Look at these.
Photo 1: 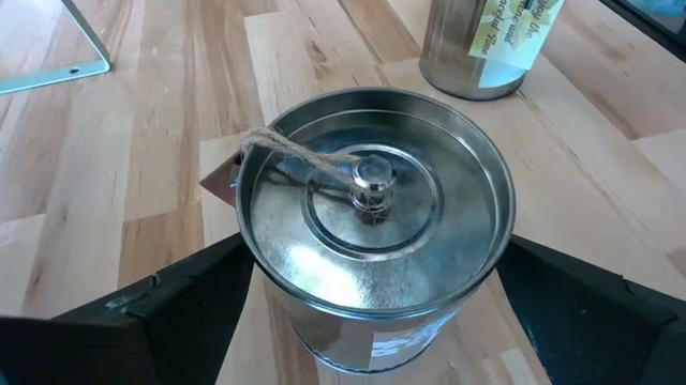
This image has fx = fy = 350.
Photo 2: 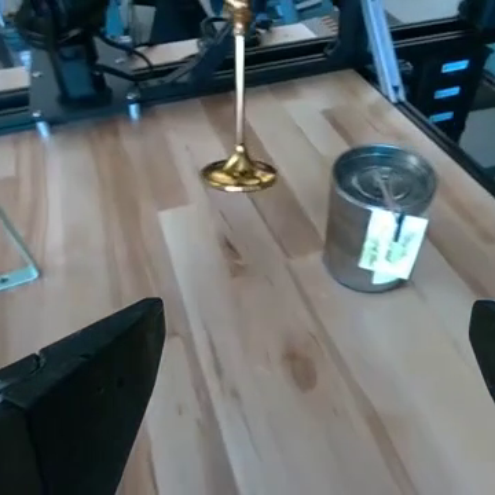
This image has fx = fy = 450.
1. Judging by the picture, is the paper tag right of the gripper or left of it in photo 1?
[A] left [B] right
[B] right
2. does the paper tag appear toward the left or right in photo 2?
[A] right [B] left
[A] right
